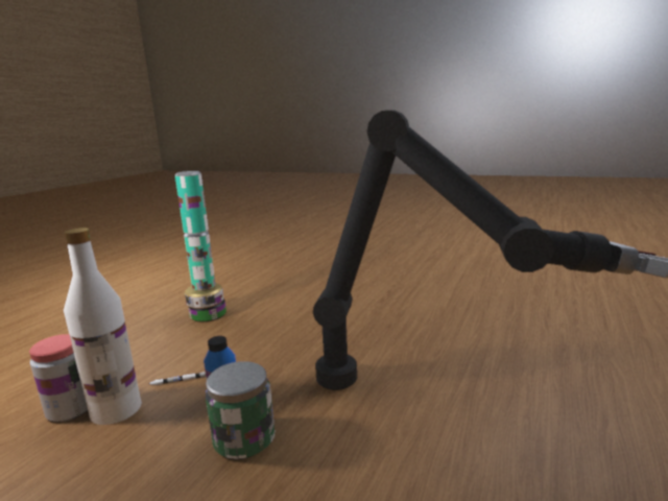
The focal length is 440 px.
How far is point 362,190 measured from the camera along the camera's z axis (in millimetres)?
646

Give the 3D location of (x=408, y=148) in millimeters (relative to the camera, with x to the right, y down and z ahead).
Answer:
(101, -137, 596)

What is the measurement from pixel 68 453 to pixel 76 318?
19.1 centimetres

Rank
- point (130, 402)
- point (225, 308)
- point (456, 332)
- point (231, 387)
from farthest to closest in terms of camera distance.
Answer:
point (225, 308)
point (456, 332)
point (130, 402)
point (231, 387)

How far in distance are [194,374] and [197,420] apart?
12.3cm

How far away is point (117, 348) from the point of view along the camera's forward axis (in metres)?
0.669

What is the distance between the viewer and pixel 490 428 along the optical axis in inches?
25.14

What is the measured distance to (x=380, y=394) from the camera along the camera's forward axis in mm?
728

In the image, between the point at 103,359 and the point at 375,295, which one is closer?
the point at 103,359

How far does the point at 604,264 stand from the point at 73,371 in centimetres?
77.2

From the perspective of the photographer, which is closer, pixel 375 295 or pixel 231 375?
pixel 231 375

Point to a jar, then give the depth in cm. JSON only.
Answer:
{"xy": [240, 409], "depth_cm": 57.5}

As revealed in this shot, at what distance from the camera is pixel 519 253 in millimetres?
522

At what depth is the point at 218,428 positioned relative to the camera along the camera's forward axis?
0.589 meters

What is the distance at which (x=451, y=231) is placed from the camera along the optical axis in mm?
1681

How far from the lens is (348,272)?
689mm

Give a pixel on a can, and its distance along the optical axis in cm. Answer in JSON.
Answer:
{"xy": [199, 261], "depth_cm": 98.8}

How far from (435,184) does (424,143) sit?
59 mm

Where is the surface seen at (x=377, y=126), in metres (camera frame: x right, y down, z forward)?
(0.059, -0.169, 0.604)
